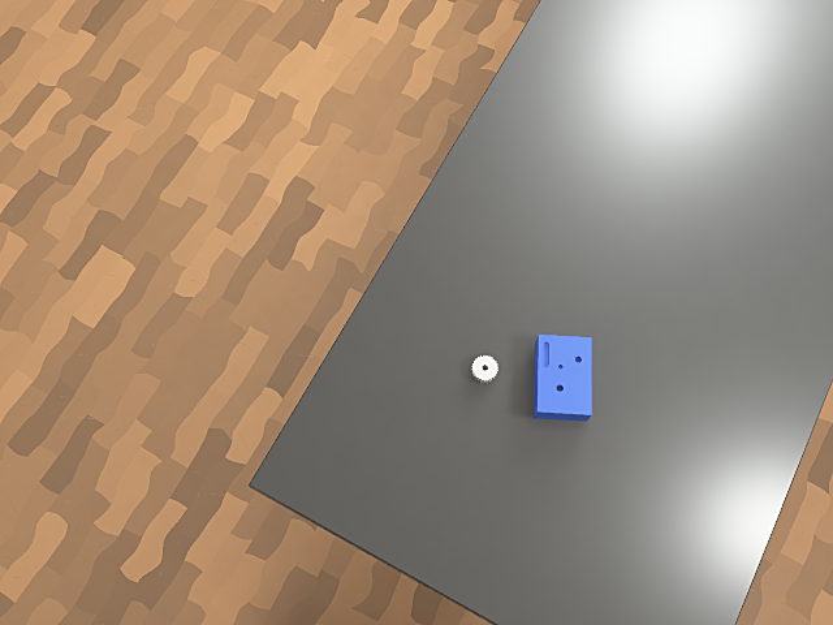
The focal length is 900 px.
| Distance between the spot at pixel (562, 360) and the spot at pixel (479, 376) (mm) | 109 |
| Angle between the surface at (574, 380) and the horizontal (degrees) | 0 |
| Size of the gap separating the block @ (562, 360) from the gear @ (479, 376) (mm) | 49 |
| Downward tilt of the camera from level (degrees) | 70 |
